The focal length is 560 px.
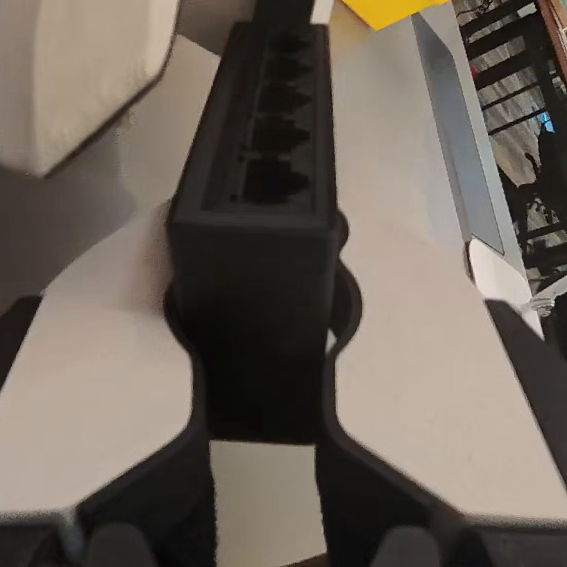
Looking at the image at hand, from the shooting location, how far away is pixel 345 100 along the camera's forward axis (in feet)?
1.172

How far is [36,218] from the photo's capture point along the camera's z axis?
0.158 metres

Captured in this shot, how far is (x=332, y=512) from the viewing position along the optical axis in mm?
80

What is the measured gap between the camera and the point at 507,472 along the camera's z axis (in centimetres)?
7.0

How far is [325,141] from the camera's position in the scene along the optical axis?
0.295ft

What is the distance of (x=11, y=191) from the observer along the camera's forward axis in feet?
0.504

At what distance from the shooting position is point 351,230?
110 mm

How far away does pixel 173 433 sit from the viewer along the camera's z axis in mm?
72

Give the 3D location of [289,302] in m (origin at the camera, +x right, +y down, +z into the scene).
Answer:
(0.001, 0.002, 0.083)

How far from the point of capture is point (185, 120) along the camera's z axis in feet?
0.731
